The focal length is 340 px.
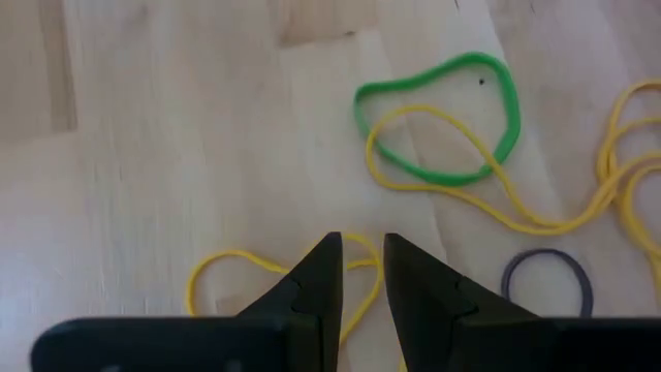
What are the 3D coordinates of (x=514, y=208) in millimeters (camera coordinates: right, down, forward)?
(67, 7, 123)

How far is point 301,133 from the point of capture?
132 millimetres

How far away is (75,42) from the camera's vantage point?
14.3 centimetres

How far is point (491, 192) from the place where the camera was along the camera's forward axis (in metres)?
0.125

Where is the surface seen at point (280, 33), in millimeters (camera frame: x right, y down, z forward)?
(-22, -65, 139)

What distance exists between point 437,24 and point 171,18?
11.3 cm

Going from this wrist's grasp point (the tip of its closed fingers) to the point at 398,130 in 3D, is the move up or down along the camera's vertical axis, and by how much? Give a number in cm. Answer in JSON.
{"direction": "up", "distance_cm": 4.2}

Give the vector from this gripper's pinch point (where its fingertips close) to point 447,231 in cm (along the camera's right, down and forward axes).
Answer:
(3.2, -0.3, 1.4)

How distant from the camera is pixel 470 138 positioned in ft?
0.415

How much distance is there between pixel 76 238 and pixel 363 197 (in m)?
0.113

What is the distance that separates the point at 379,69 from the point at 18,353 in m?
0.174

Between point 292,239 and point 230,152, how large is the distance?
0.042 metres

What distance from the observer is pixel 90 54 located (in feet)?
0.465

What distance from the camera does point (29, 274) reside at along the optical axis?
128mm

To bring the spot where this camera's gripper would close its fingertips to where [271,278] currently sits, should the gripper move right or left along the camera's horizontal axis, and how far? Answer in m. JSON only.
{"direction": "left", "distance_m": 0.033}

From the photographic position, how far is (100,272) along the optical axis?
0.127m

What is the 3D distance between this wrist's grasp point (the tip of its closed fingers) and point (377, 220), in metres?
0.018

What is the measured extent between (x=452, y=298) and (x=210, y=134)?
0.357 feet

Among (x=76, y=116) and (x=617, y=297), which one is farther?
(x=76, y=116)

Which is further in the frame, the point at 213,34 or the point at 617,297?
the point at 213,34

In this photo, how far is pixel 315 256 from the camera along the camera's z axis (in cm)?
8.6

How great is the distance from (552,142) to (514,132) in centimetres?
1.5

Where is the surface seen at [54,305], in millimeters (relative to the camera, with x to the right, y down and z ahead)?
(-106, 44, 125)

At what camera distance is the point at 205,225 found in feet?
0.419
